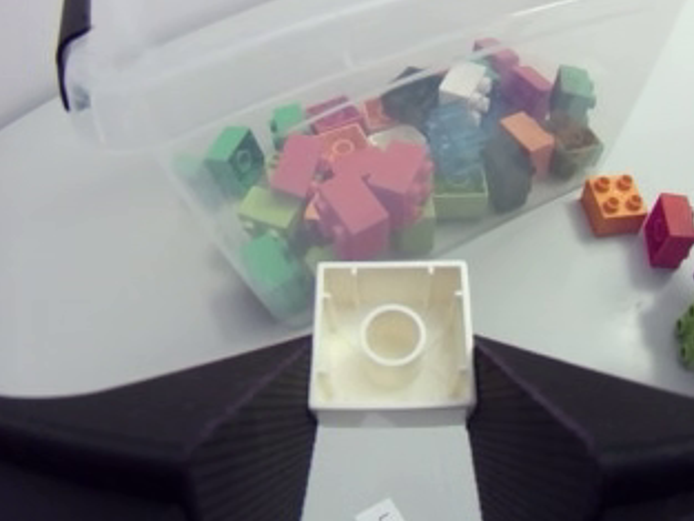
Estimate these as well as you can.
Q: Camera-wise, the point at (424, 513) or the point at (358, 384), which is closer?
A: the point at (358, 384)
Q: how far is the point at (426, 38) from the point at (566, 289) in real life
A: 7.2 inches
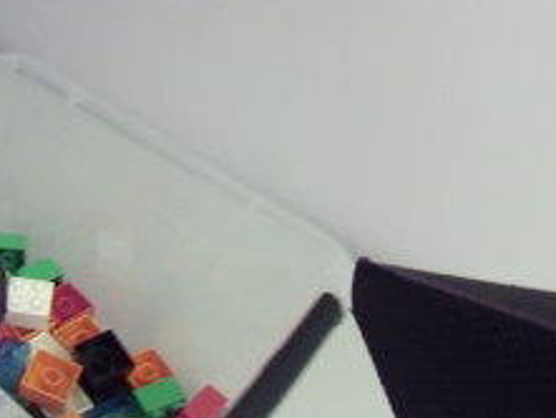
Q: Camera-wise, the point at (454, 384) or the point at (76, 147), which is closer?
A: the point at (454, 384)
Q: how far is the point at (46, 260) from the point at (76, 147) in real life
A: 4.3 inches
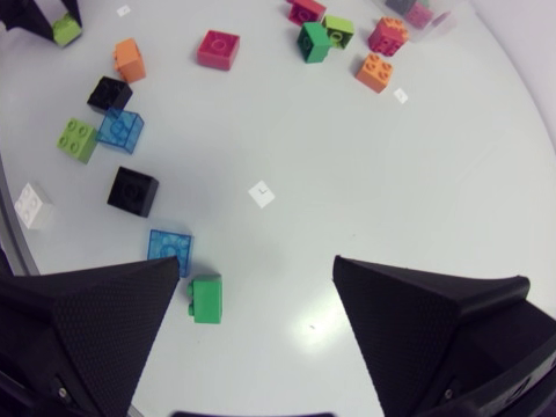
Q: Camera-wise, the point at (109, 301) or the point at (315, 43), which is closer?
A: the point at (109, 301)
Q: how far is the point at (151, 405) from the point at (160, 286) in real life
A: 7.9 inches
